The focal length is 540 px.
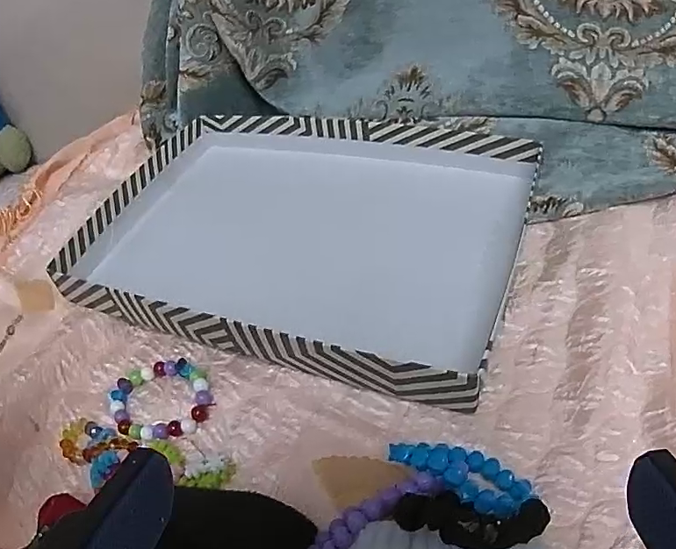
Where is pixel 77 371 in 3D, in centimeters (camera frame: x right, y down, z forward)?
(-18.7, 6.6, 34.9)

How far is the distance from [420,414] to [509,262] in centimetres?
12.7

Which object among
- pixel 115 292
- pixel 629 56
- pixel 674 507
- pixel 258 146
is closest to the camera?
pixel 674 507

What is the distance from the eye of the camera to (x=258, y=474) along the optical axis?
269 mm

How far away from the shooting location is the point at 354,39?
47.0 cm

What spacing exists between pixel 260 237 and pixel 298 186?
0.066 m

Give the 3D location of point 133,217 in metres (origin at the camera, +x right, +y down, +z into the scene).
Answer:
(-0.181, -0.051, 0.451)

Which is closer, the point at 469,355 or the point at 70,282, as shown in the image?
the point at 469,355

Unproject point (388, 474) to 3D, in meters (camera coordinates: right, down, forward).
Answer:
(0.024, 0.100, 0.258)

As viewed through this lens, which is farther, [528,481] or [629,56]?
[629,56]

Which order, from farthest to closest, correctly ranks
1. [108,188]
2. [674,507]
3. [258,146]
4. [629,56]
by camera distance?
[108,188] > [258,146] > [629,56] > [674,507]

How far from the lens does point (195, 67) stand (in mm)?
502

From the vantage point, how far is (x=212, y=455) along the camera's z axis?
11.09 inches

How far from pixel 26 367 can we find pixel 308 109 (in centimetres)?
34.5

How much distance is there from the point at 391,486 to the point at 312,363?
0.087 meters

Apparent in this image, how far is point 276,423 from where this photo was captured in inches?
11.44

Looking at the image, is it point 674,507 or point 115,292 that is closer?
point 674,507

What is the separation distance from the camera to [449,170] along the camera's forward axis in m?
0.431

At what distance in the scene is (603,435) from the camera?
24.0 cm

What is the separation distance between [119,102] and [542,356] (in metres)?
0.632

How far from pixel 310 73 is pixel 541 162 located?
243 millimetres

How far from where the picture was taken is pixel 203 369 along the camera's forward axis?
1.058 ft

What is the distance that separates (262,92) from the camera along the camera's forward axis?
51.7 cm
